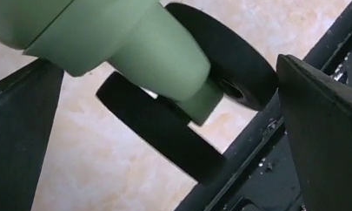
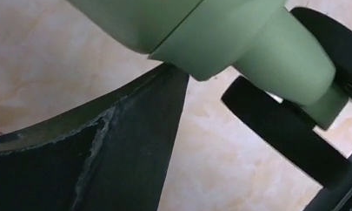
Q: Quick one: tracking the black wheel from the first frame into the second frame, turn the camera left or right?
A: Right
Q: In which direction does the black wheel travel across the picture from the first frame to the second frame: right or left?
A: Right
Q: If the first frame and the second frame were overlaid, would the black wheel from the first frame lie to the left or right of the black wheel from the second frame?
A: Left
